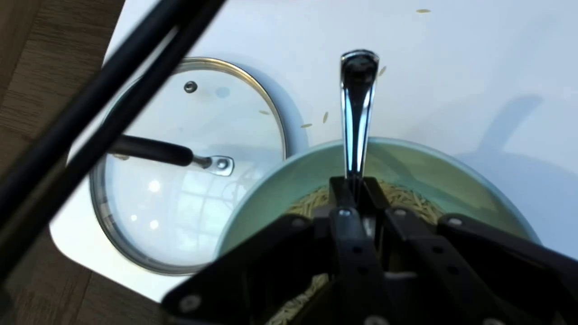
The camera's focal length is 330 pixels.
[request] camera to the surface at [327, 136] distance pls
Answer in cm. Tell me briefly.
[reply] It's 24.2 centimetres away.
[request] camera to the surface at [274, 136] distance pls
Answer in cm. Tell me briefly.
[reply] It's 24.9 centimetres away.
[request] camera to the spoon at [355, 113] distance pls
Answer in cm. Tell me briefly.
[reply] It's 15.6 centimetres away.
